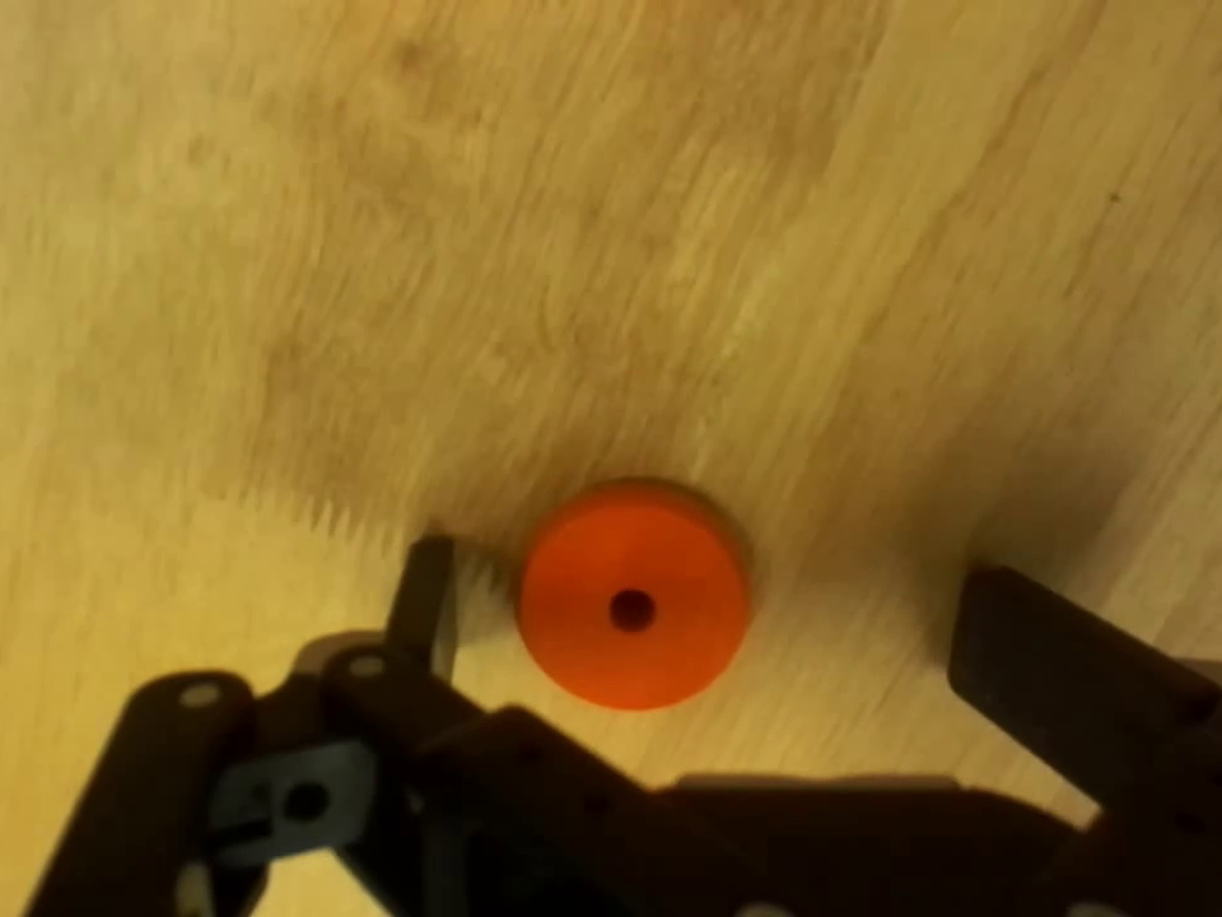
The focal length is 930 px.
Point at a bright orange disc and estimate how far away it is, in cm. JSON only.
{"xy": [633, 603], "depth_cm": 14.8}
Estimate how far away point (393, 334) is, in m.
0.145
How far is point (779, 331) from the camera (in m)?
0.138
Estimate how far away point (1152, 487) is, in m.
0.139
